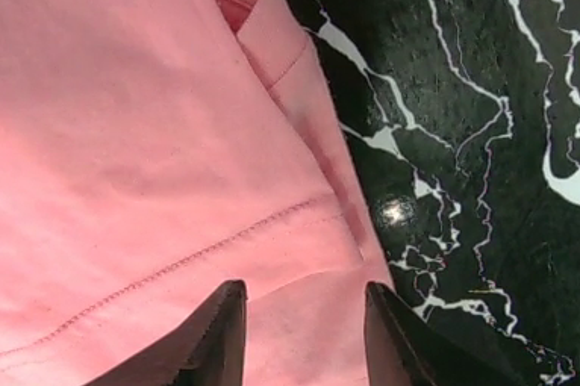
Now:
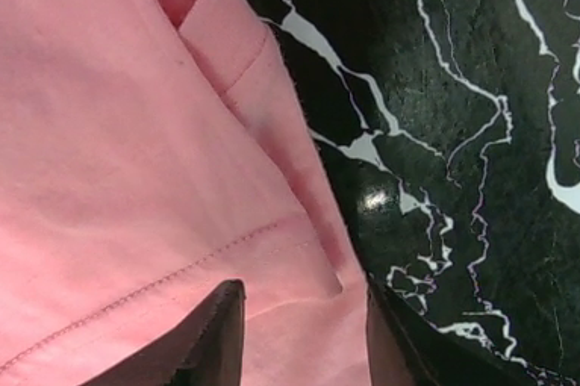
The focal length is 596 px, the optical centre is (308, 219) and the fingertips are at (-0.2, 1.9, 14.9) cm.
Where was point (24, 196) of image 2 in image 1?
[100, 170]
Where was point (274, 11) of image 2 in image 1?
[313, 21]
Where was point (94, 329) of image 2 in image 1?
[149, 290]
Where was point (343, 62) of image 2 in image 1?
[368, 65]
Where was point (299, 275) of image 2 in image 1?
[326, 247]
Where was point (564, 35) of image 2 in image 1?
[557, 46]
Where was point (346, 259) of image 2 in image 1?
[366, 236]
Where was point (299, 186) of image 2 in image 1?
[328, 170]
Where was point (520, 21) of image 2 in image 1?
[519, 34]
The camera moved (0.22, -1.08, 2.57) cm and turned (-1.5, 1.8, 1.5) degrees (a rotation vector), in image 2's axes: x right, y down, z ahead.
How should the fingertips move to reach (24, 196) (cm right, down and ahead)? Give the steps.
Match in image 1: (100, 170)
Lens distortion: small
With the camera's turn undone = (100, 170) rotated by (1.5, -1.8, -1.5) degrees = (77, 159)
Disparity in x = 77 - 24 = 53 px
Pixels from centre = 77 - 308 = -231 px
Depth = (focal length * move right - pixels from centre * move ahead) / disparity = (596 * 0.22 - (-231) * 2.57) / 53 = (131.12 - (-593.67)) / 53 = 724.79 / 53 = 13.7 cm
Right of the camera = (x - centre x) * depth / focal length = (24 - 308) * 13.7 / 596 = -6.5 cm
Down from the camera = (y - centre y) * depth / focal length = (196 - 219) * 13.7 / 596 = -0.5 cm
Offset = (right, down, depth) - fingertips = (-6.5, -0.5, 13.7) - (-0.2, 1.9, 14.9) = (-6.3, -2.4, -1.2) cm
Between the fingers? no
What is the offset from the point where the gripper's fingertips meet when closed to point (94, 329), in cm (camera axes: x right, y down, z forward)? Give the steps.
Match in image 1: (149, 290)
Lens distortion: small
With the camera's turn undone = (149, 290) rotated by (1.5, -1.8, -1.5) degrees = (131, 279)
Disparity in y = 279 - 329 = -50 px
Pixels from centre = 279 - 219 = 60 px
Depth = (focal length * move down - pixels from centre * move ahead) / disparity = (596 * (-1.08) - 60 * 2.57) / (-50) = (-643.68 - 154.2) / (-50) = -797.88 / (-50) = 16.0 cm
Right of the camera = (x - centre x) * depth / focal length = (94 - 308) * 16.0 / 596 = -5.7 cm
Down from the camera = (y - centre y) * depth / focal length = (329 - 219) * 16.0 / 596 = 3.0 cm
Offset = (right, down, depth) - fingertips = (-5.7, 3.0, 16.0) - (-0.2, 1.9, 14.9) = (-5.5, 1.1, 1.1) cm
Between the fingers? no
